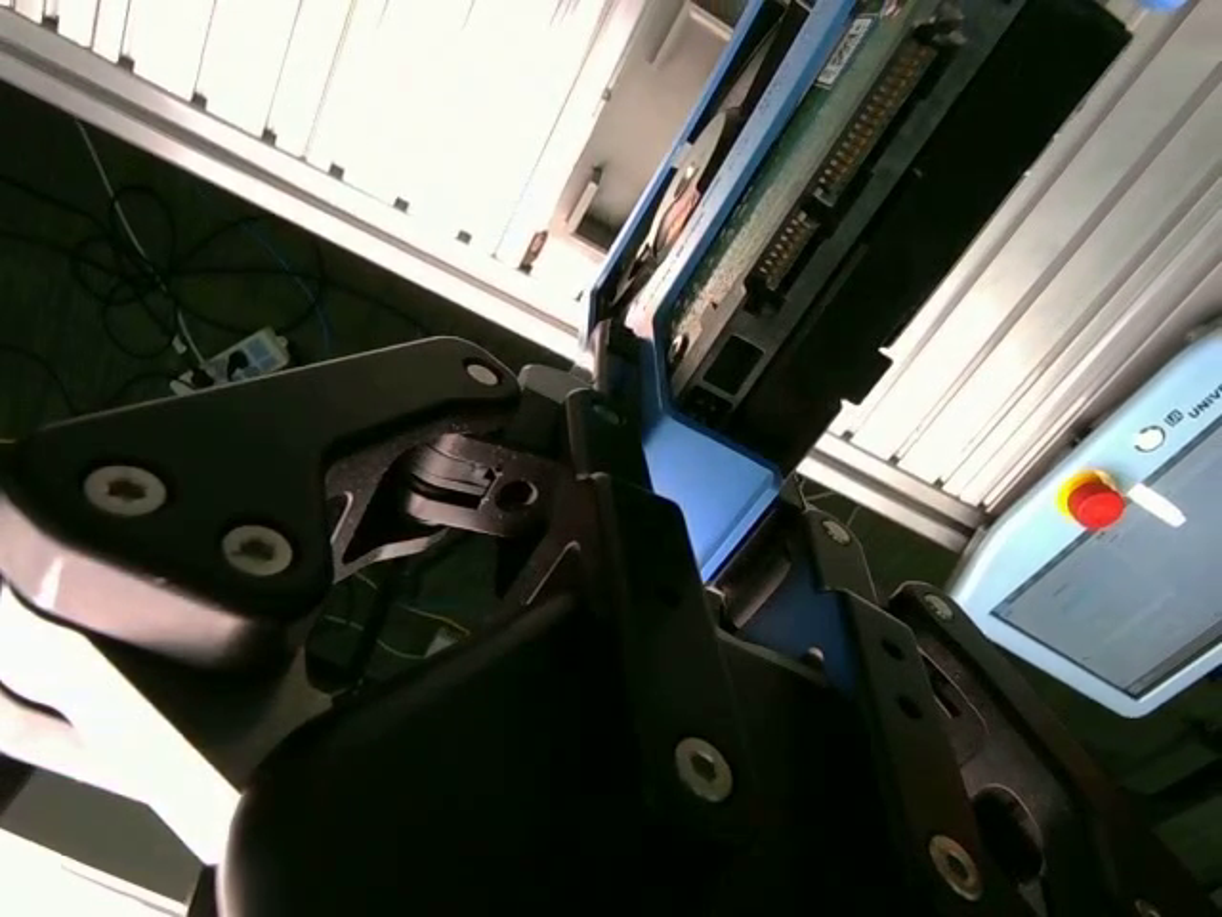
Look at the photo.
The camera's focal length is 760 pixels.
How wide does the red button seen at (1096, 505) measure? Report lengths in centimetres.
The red button seen at (1096, 505) is roughly 3.2 cm across.
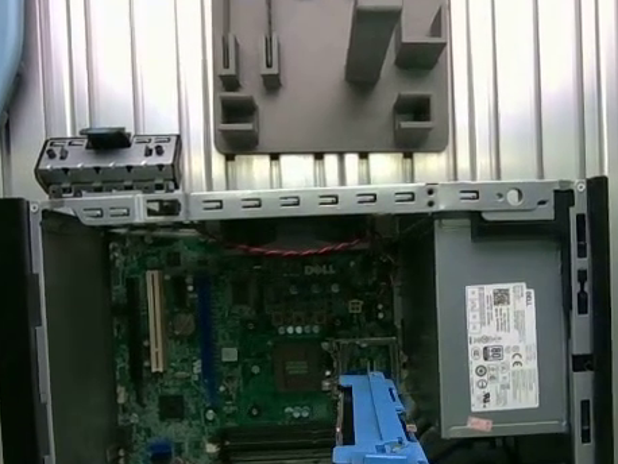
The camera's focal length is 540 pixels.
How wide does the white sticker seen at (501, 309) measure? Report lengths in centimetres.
The white sticker seen at (501, 309) is roughly 4.1 cm across.
